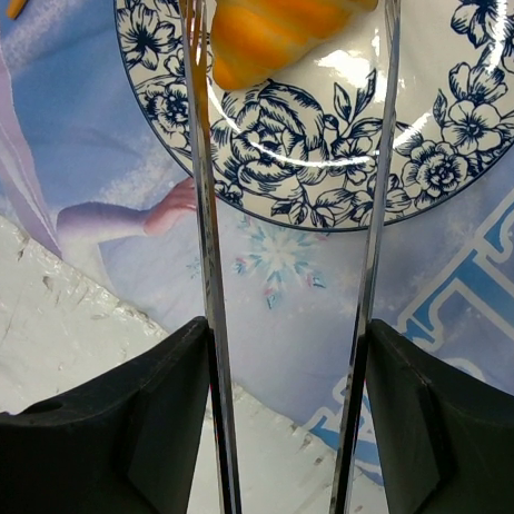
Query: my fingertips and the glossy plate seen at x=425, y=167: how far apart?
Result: Roughly 13 cm
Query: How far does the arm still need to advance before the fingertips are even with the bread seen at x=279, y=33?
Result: Roughly 12 cm
